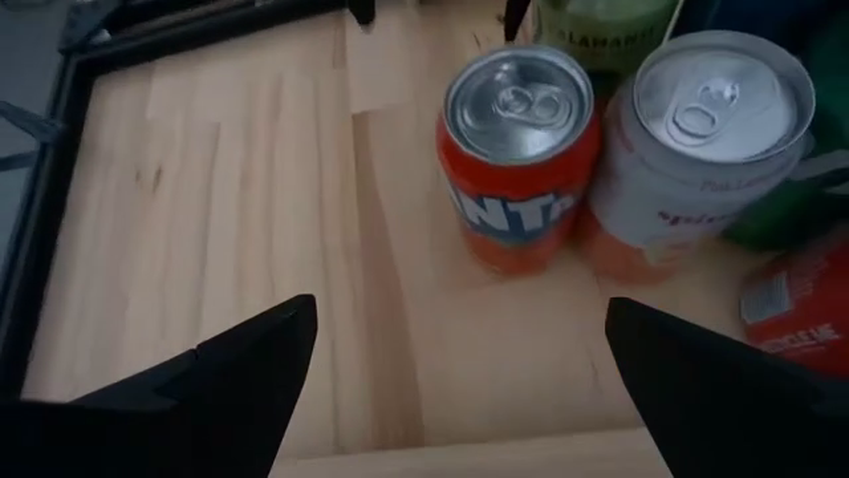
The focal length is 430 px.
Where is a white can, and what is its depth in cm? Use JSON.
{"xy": [702, 146], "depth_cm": 14.1}
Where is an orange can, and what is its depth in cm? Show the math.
Position in the image: (516, 158)
Edges: (445, 177), (599, 142)
Span in pixels = √((599 − 445)² + (177 − 142)²) = 158 px
Actual span ≈ 5.9 cm
Depth = focal length × actual span ÷ span in pixels = 430 × 5.9 ÷ 158 = 16.1 cm
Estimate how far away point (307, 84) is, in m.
0.345
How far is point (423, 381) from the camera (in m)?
0.244
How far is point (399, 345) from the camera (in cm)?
25.4
